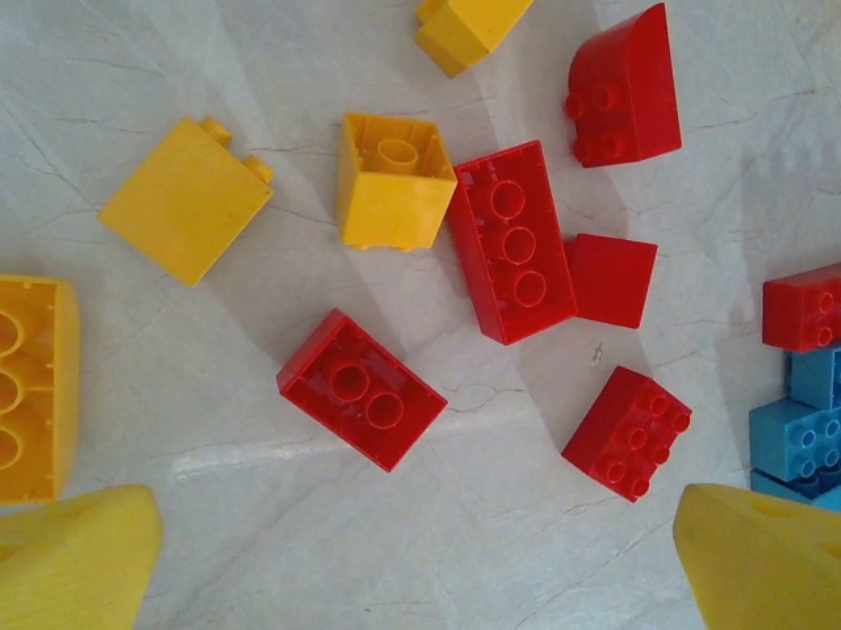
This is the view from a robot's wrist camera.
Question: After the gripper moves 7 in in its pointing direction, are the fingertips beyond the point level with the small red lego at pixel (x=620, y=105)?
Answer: yes

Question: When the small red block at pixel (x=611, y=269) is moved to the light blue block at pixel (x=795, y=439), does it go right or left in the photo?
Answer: right

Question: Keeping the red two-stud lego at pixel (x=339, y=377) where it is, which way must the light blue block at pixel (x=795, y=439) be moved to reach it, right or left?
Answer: left

